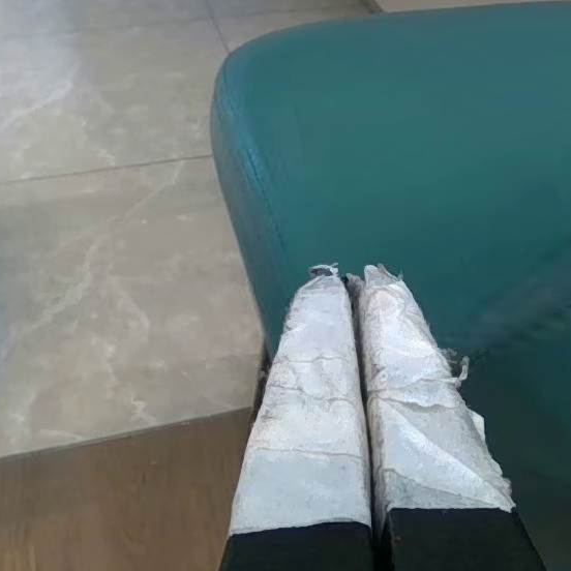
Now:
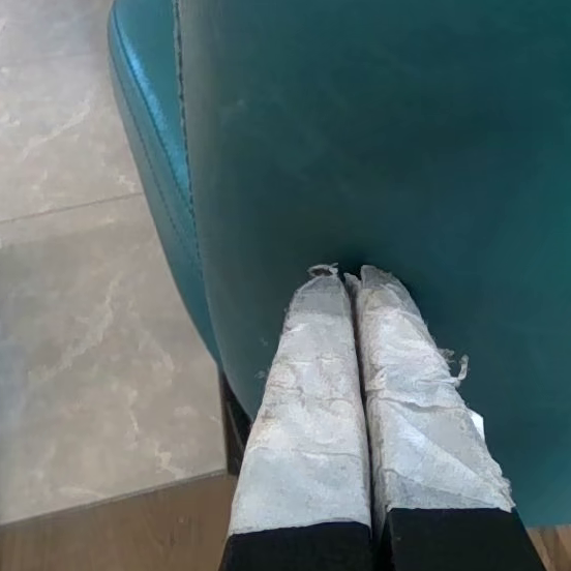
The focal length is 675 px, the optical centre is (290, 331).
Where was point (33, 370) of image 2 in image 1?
[14, 324]
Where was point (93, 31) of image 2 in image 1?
[75, 12]
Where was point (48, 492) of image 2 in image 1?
[27, 434]
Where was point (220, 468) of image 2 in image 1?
[191, 417]
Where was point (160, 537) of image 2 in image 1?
[134, 476]
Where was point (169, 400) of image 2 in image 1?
[144, 356]
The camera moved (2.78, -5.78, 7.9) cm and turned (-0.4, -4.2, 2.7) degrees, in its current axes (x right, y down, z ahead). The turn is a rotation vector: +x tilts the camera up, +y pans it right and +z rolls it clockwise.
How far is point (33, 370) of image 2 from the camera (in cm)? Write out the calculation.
Match in image 1: (14, 324)
Lens distortion: small
Without the rotation = (14, 324) rotated by (0.4, 4.2, -2.7) degrees = (70, 331)
Parallax in y = 331 - 370 = -39 px
Pixels from centre = 331 - 331 = 0 px
Depth = (focal length * move down - pixels from centre * move ahead) / parallax = (675 * (-5.78) - 0 * 7.9) / (-39) = (-3901.5 - 0) / (-39) = -3901.5 / (-39) = 100.0 cm
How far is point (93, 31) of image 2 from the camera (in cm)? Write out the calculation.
Match in image 1: (75, 12)
Lens distortion: small
Without the rotation = (75, 12) rotated by (0.4, 4.2, -2.7) degrees = (113, 22)
Parallax in x = 113 - 93 = 20 px
Pixels from centre = 113 - 290 = -177 px
Depth = (focal length * move right - pixels from centre * move ahead) / parallax = (675 * 2.78 - (-177) * 7.9) / 20 = (1876.5 - (-1398.3)) / 20 = 3274.8 / 20 = 163.7 cm
